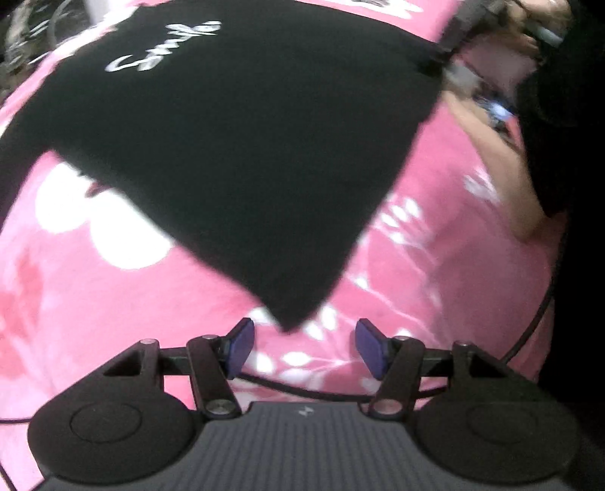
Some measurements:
Is the camera closer to the pink floral blanket at (94, 286) than to point (469, 145)? (yes/no) Answer: yes
Is the camera closer to point (392, 103) than to the black T-shirt at (235, 143)? (yes/no) Answer: no
Is the camera closer to point (250, 232) than to point (129, 50)? (yes/no) Answer: yes
Is the camera closer to point (427, 311) than to the forearm at (495, 166)? (yes/no) Answer: yes
